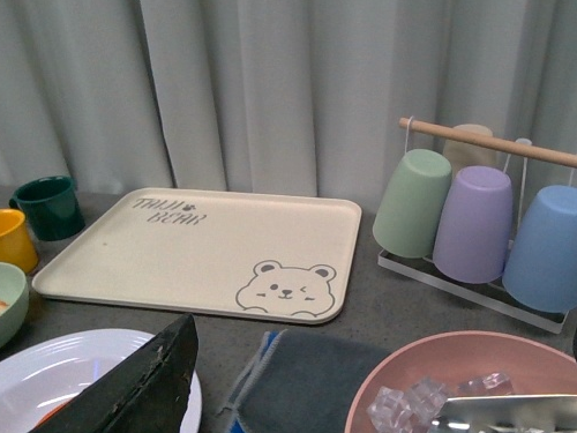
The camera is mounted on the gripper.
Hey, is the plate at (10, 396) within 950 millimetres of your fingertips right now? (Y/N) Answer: Y.
